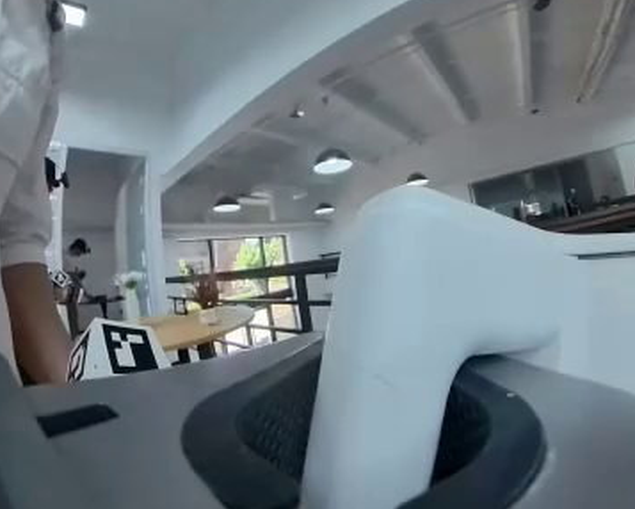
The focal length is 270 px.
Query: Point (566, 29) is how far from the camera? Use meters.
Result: 1.72
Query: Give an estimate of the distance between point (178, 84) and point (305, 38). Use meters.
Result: 1.98
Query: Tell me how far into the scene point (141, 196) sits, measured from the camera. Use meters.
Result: 2.79
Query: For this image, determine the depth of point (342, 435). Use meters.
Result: 0.08
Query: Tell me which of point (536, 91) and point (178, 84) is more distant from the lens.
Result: point (536, 91)
